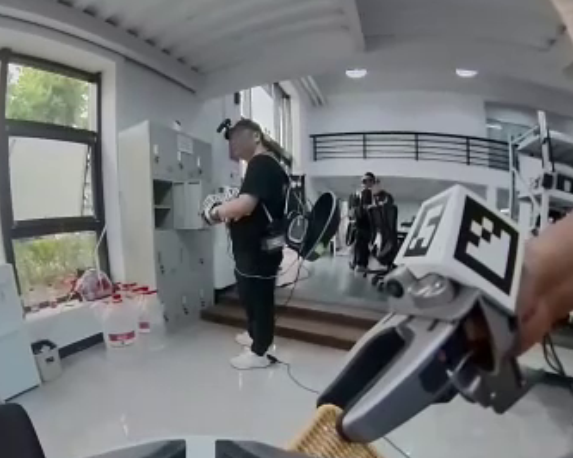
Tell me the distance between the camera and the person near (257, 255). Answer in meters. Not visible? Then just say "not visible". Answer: 1.59
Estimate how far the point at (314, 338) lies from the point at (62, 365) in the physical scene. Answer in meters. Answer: 2.17
